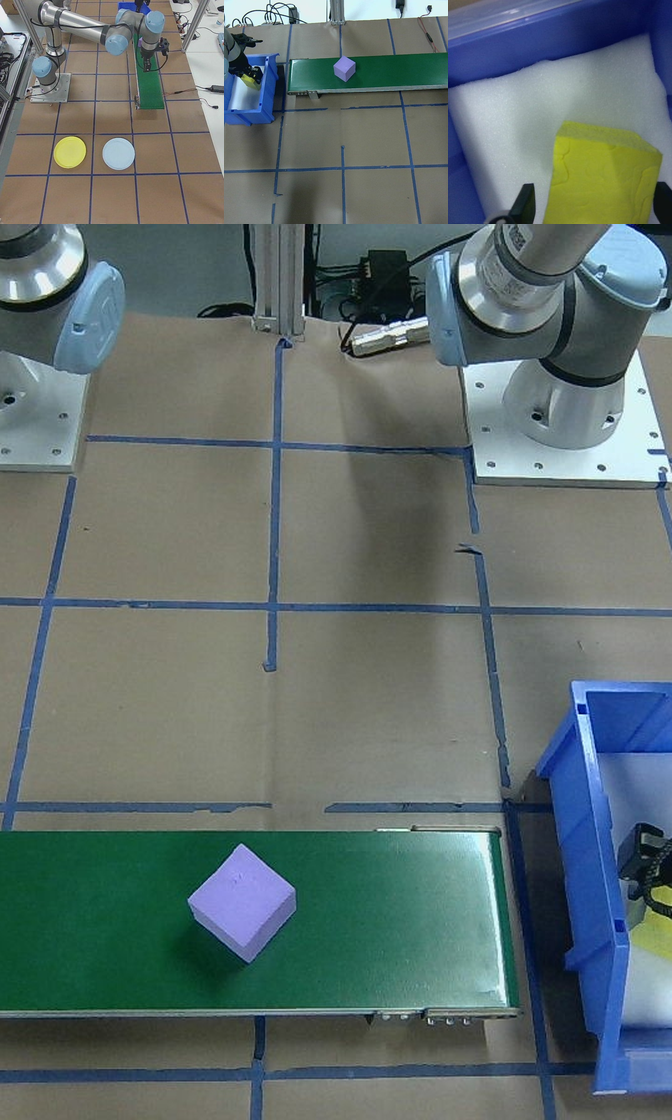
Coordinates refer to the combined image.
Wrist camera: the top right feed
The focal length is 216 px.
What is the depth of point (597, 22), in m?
0.146
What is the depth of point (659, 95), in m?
0.173
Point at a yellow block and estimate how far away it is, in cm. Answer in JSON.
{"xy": [604, 179], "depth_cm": 11.8}
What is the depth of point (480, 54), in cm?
14.6
